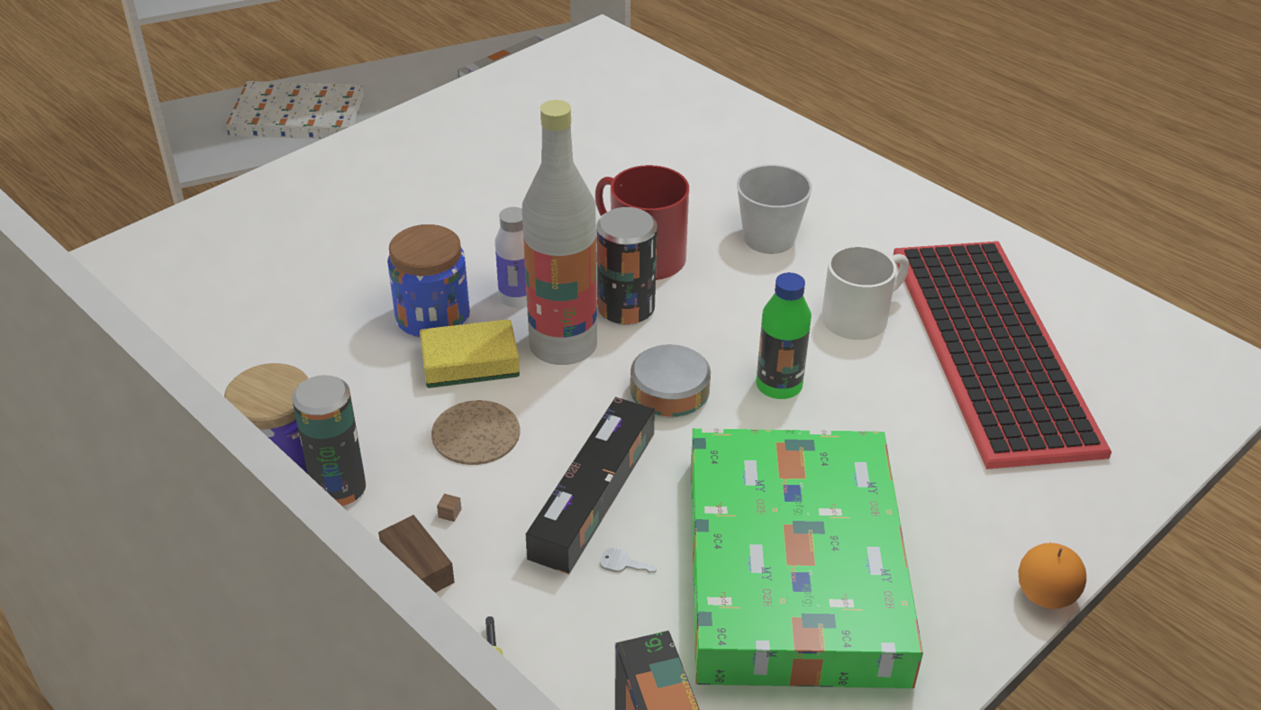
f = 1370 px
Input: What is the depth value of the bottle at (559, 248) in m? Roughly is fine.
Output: 1.4
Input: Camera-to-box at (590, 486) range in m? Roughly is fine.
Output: 1.3
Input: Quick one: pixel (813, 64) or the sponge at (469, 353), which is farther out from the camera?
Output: pixel (813, 64)
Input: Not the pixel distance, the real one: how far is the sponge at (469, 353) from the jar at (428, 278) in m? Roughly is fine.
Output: 0.1
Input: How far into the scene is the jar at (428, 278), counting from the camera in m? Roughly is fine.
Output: 1.5
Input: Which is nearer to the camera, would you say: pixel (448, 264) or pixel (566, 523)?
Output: pixel (566, 523)
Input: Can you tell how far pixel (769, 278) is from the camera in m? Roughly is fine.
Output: 1.6
